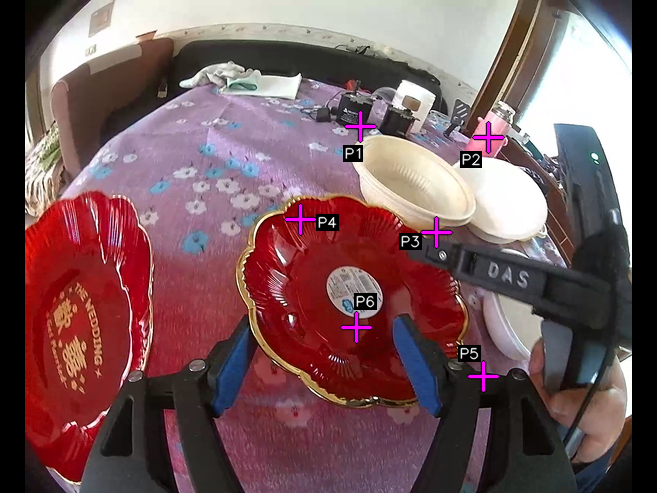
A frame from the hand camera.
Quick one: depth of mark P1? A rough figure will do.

0.37m

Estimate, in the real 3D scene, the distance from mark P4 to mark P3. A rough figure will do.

0.16m

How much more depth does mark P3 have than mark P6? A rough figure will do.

0.10m

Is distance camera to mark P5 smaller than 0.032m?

no

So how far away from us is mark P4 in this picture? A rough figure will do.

0.15m

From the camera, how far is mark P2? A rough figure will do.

0.40m

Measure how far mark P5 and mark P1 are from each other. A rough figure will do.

0.41m

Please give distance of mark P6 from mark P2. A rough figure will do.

0.56m

